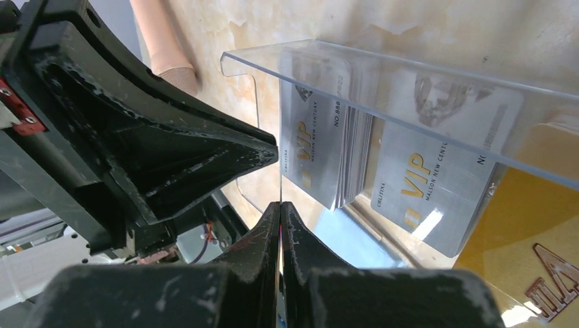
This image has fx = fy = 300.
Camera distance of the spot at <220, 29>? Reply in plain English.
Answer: Somewhere near 27.1 cm.
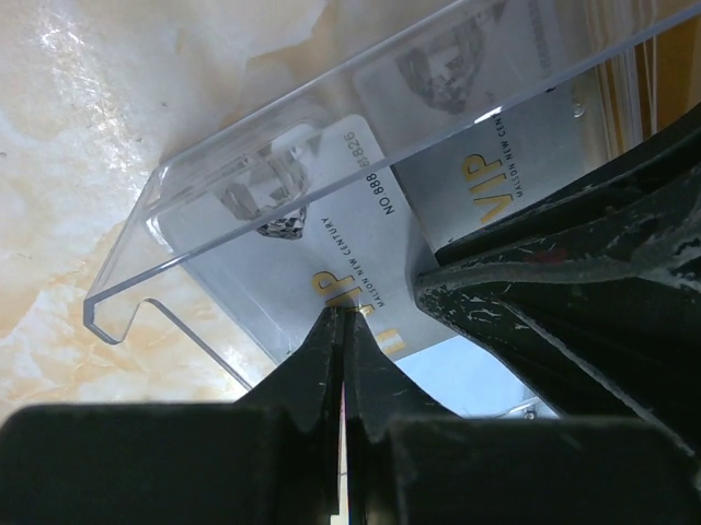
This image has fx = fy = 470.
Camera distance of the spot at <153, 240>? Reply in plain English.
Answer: Somewhere near 12.4 cm.
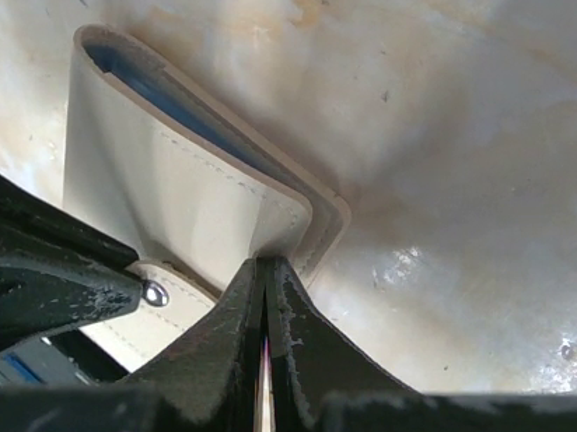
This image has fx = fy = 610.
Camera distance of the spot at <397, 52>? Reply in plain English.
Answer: Somewhere near 10.9 cm.
